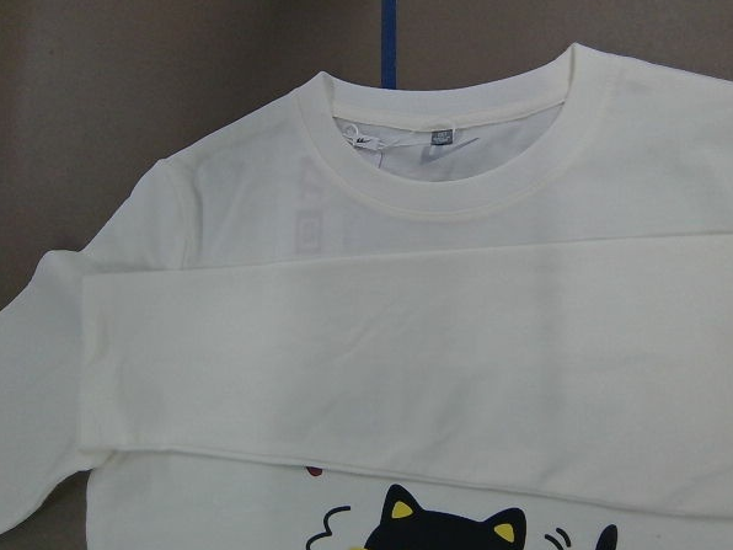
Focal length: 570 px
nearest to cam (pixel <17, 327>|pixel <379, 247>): pixel <379, 247>
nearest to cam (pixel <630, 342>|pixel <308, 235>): pixel <630, 342>
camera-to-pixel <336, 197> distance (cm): 37.9
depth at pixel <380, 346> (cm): 35.4
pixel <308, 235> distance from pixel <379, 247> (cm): 5.0
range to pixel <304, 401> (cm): 35.8
